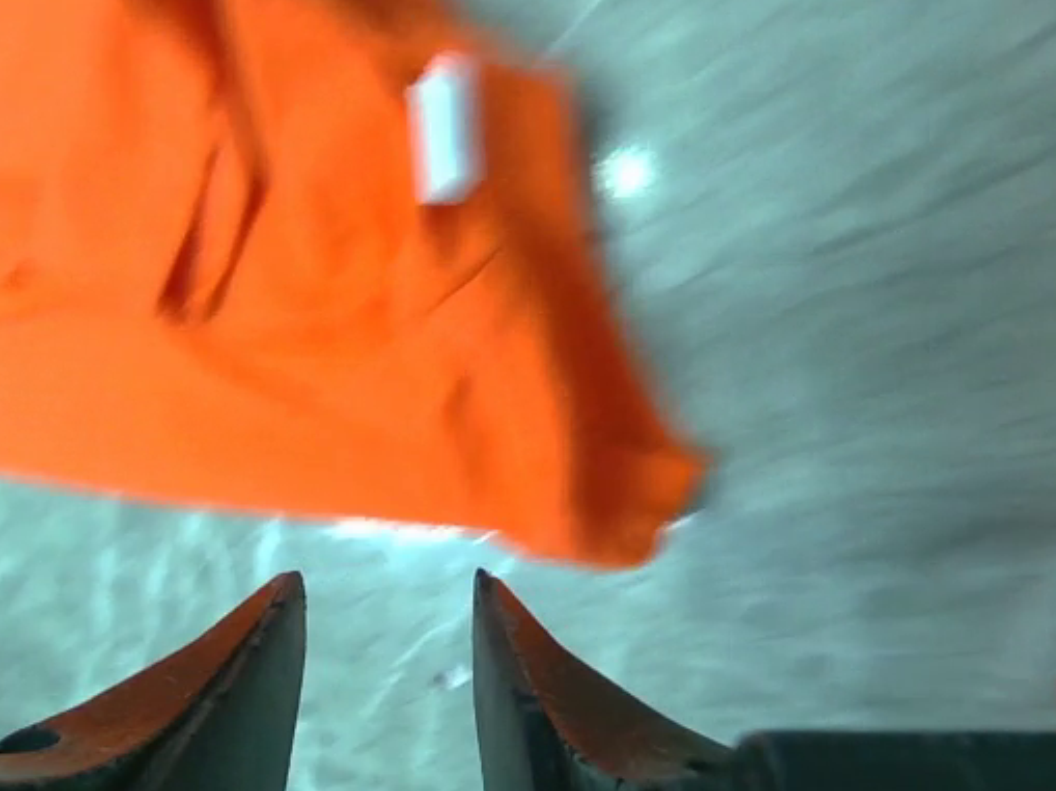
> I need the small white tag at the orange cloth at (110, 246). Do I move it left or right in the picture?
left
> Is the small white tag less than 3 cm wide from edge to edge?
Yes
